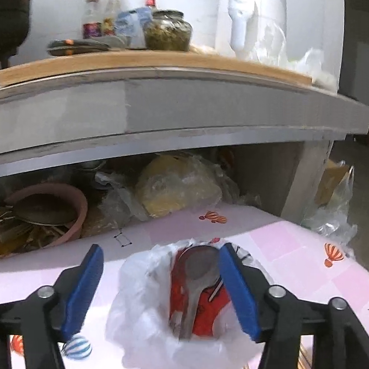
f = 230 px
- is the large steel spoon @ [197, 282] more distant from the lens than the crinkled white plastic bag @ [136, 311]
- yep
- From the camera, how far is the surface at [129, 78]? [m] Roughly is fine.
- 0.20 metres
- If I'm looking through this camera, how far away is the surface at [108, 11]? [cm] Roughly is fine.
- 50 centimetres
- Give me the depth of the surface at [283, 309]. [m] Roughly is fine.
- 0.07 metres
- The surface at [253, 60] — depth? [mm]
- 436 millimetres
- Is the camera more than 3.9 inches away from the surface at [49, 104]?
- yep
